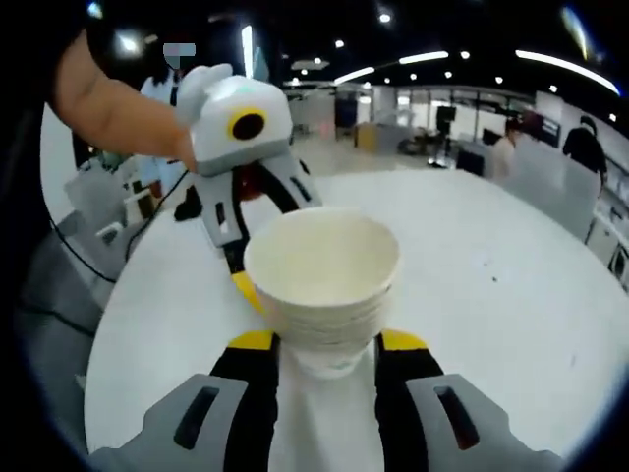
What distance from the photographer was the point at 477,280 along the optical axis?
228 millimetres

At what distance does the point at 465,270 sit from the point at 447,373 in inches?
6.39

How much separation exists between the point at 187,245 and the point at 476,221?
0.586m

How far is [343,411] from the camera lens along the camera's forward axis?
0.120m

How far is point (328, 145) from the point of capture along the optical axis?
5.525 m

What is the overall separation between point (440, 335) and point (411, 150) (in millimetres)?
5677

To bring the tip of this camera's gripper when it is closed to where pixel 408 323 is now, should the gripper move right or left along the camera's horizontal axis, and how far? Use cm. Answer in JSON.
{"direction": "right", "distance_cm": 7.5}

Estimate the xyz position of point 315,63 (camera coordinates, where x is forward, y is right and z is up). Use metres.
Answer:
(3.941, -0.224, 4.534)

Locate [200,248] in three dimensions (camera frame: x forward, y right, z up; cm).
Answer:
(31.0, -21.0, -1.5)

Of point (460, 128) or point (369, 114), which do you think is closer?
point (460, 128)

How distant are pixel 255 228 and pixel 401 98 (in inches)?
245.45

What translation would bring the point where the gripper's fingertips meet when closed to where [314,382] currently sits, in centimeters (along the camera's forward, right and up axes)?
(1.6, -2.0, -6.3)

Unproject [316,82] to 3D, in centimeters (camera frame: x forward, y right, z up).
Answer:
(478.9, -22.3, 456.8)

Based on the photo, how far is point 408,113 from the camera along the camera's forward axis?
14.748ft

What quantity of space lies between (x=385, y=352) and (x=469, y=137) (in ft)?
19.527

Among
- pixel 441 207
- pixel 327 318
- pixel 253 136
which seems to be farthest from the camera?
pixel 441 207

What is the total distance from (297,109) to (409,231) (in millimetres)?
6356

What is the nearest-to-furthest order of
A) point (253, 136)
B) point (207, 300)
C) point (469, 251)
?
point (253, 136) → point (207, 300) → point (469, 251)

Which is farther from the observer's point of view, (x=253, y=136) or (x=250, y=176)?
(x=250, y=176)

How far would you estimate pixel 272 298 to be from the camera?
0.224 feet

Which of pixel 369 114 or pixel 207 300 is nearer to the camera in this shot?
pixel 207 300

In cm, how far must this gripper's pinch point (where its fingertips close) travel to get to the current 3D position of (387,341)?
4.4

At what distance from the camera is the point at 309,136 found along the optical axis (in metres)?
5.648

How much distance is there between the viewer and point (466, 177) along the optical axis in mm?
696

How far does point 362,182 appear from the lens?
56.4 centimetres

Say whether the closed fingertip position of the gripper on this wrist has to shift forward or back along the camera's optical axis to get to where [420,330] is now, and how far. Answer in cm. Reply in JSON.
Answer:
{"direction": "forward", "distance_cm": 5.2}

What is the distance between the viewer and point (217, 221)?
0.461 ft
